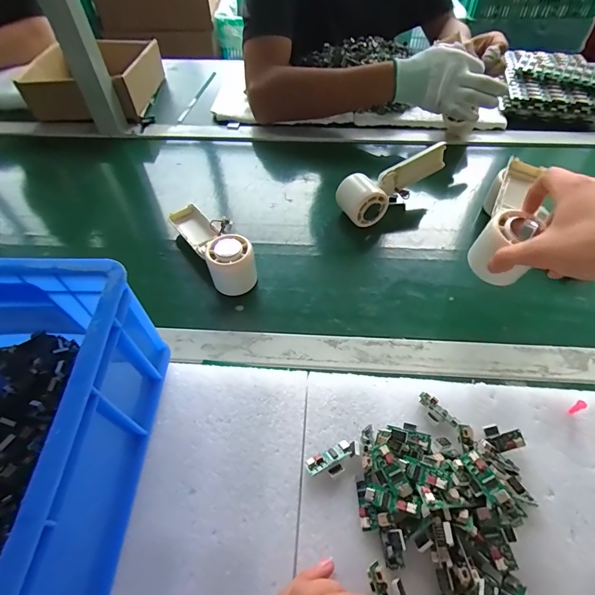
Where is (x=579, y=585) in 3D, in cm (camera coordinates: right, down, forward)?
(19.9, 20.3, 26.2)

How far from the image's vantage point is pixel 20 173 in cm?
87.1

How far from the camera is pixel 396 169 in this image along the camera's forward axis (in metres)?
0.51

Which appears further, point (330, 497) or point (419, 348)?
point (419, 348)

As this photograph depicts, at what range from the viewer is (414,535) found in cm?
26.6

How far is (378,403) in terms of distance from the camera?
0.34 m

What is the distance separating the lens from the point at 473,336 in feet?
1.42

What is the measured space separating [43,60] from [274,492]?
0.81 m

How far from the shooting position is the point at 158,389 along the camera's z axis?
13.70 inches

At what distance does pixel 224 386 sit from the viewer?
0.35 metres

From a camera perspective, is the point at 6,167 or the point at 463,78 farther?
the point at 6,167

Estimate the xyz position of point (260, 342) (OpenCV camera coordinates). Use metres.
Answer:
(-0.042, 0.051, 0.417)

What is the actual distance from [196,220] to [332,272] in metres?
0.20

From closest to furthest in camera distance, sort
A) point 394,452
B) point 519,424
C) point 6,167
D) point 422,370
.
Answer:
1. point 394,452
2. point 519,424
3. point 422,370
4. point 6,167

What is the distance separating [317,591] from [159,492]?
0.464 ft

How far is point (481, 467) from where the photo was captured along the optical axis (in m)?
0.28

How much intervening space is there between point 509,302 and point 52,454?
0.47 metres

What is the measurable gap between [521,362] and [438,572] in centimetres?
23.1

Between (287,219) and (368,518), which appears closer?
(368,518)

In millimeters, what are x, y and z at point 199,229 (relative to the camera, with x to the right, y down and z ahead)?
(-135, -94, 510)

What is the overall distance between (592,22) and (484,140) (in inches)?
86.61

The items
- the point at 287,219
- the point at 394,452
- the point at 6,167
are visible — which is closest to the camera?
the point at 394,452

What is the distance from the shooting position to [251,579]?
0.868ft
